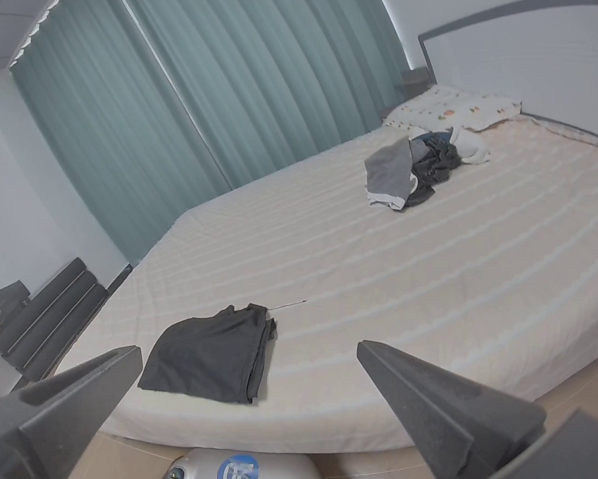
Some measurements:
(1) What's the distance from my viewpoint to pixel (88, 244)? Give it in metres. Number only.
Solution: 1.84
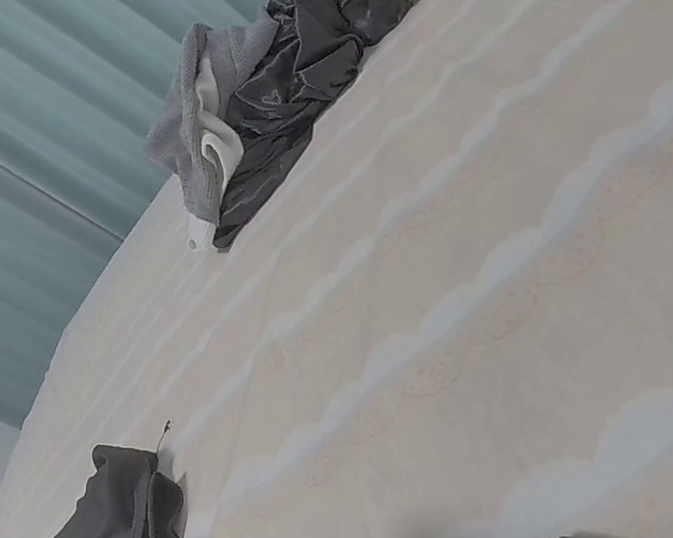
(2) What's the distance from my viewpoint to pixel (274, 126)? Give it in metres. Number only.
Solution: 0.42
